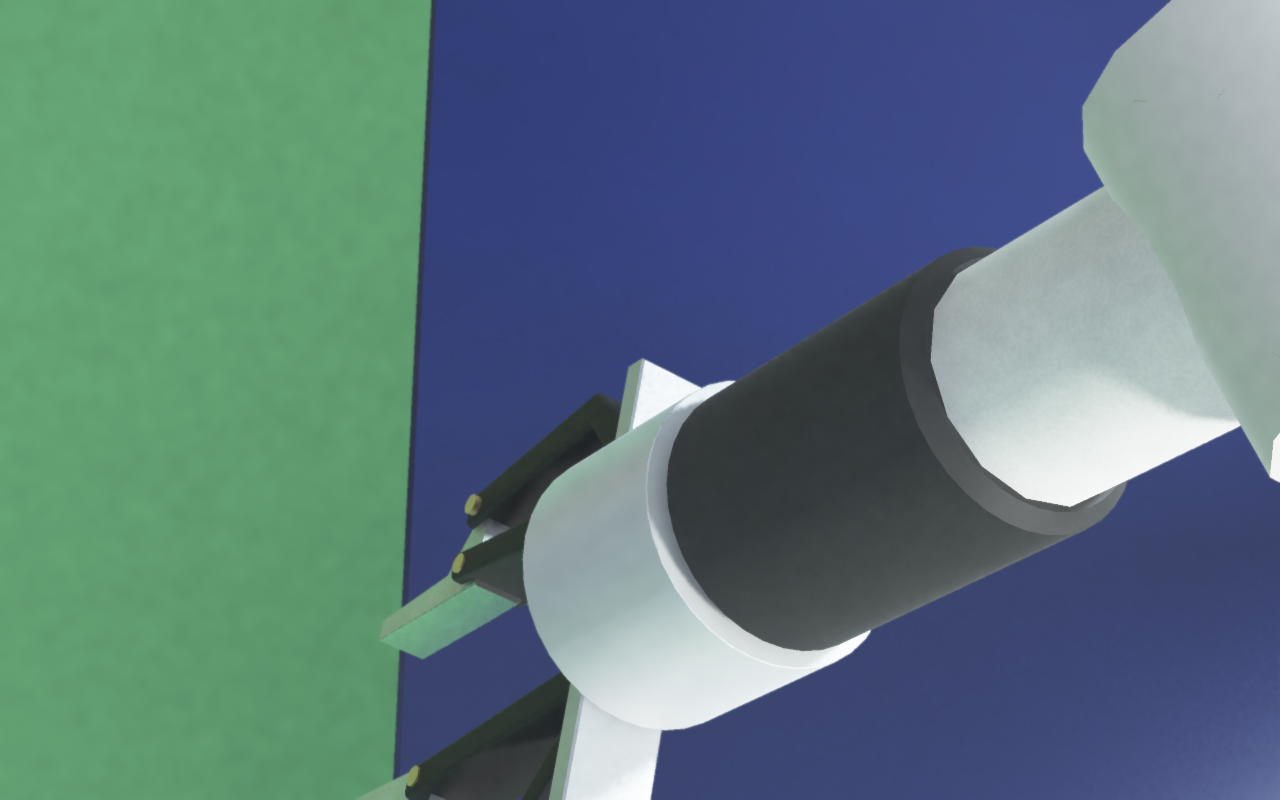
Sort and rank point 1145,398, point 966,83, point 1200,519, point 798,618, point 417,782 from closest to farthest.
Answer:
point 1145,398 → point 798,618 → point 417,782 → point 1200,519 → point 966,83

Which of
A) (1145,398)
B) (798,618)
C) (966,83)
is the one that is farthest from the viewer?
(966,83)

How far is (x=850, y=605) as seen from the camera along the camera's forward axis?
1.606 feet

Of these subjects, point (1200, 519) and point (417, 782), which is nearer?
point (417, 782)

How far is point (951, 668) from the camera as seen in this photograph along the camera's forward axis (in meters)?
0.825

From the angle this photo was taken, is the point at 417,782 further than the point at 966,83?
No

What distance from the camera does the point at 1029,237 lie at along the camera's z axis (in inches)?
17.70

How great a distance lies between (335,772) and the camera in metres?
1.467

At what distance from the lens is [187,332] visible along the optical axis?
1.599 meters

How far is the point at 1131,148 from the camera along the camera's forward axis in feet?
1.355

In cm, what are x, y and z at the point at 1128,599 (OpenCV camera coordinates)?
(14.7, 6.0, 83.9)

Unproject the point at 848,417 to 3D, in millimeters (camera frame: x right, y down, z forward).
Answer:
(35, 3, 465)

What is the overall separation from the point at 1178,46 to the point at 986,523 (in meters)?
0.092

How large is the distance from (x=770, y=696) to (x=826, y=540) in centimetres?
34.7

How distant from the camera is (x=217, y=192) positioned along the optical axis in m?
1.648

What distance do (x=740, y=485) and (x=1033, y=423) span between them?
2.56 inches

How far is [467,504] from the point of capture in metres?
0.621

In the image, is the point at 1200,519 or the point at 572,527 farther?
the point at 1200,519

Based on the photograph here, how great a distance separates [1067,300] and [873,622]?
0.299 ft

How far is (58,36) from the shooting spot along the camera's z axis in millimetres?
1701

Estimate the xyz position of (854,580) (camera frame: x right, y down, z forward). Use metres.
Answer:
(0.037, 0.031, 0.482)

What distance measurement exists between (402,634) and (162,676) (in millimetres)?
884

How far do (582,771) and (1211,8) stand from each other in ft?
0.663
